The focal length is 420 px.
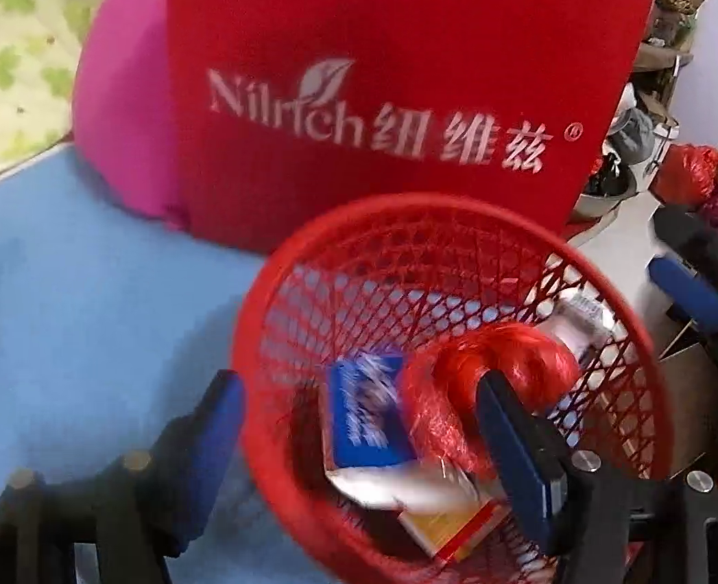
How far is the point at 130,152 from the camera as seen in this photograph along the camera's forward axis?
1.290 ft

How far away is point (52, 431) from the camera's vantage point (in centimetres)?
25.2

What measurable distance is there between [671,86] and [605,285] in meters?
1.97

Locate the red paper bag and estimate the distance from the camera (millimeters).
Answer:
(401,59), 221 millimeters

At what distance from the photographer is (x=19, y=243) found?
15.32 inches

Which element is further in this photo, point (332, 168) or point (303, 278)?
point (332, 168)

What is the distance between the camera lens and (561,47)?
0.21 meters

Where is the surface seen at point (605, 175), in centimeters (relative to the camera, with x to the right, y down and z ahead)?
(78.9, -36.2, 114.4)

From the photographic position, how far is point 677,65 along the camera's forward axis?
3.603 ft

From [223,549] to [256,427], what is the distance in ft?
0.47

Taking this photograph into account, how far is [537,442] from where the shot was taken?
0.09 meters

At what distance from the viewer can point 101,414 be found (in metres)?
0.27

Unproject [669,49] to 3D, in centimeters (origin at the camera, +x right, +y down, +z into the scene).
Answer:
(118.3, -89.5, 107.2)

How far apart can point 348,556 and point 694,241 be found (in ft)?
0.57

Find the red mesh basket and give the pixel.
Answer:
[614,307]

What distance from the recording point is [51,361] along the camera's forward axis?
0.965 feet

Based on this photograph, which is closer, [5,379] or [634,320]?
[634,320]

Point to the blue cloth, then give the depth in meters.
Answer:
(70, 278), 0.362 meters

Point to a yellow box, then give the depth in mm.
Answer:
(455, 534), 197 mm

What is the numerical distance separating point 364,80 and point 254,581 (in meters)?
0.32

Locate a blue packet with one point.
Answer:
[365,415]

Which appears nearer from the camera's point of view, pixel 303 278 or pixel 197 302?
pixel 303 278
